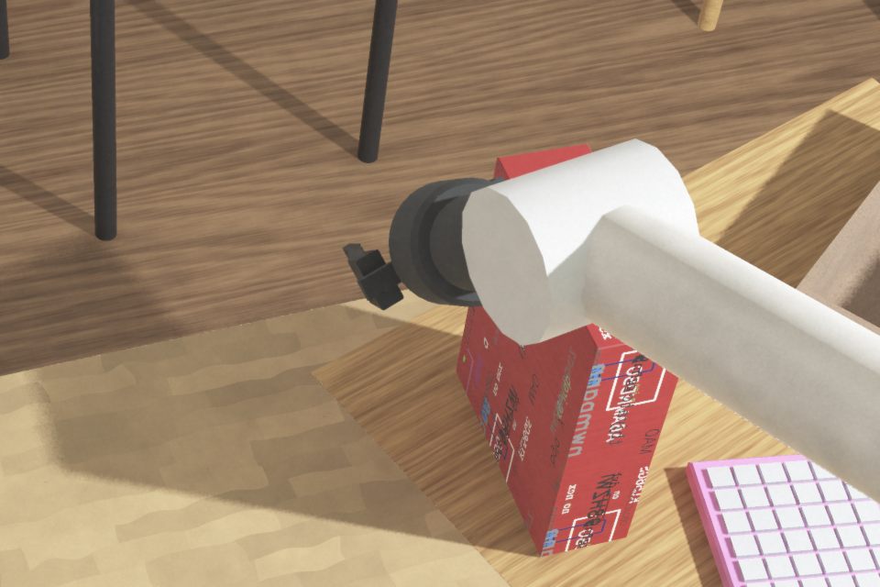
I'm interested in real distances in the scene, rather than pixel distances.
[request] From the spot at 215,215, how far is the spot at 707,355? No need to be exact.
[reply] About 1.8 meters
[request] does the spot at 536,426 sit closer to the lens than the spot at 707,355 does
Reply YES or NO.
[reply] NO
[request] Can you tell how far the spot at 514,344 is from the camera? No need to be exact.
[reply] About 1.2 meters
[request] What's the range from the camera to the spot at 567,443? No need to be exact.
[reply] About 1.1 meters
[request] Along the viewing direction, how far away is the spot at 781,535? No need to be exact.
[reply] About 1.2 meters
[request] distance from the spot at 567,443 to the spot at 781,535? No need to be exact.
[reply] About 0.2 meters
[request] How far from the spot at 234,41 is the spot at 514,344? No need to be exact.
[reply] About 1.6 meters
